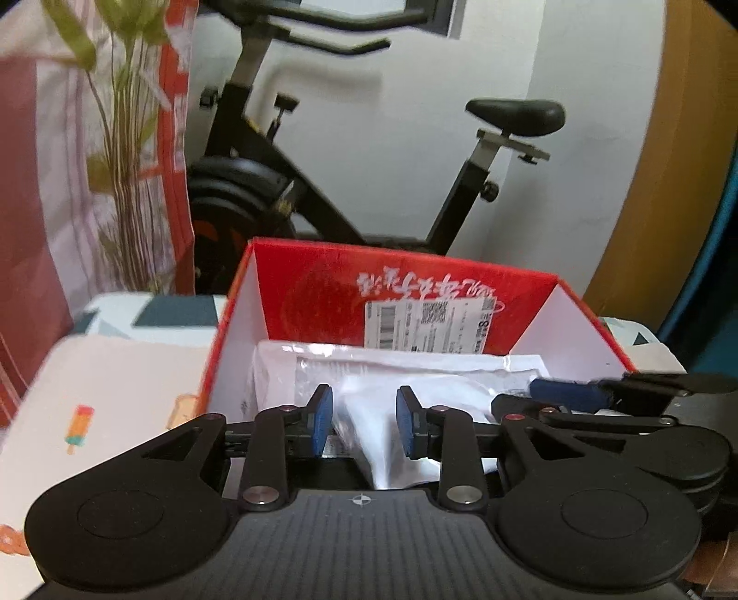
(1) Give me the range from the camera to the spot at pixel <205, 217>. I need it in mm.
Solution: Somewhere near 720 millimeters.
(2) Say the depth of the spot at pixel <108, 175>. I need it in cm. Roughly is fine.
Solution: Roughly 33 centimeters.
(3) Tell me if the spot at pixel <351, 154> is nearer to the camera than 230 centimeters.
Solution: Yes.
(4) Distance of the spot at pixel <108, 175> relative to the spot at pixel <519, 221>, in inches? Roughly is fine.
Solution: Best guess: 40 inches.
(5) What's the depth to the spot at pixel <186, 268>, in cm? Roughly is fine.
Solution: Close to 64 centimeters.
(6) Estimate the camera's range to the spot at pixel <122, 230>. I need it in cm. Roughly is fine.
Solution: The spot at pixel <122, 230> sits about 40 centimeters away.
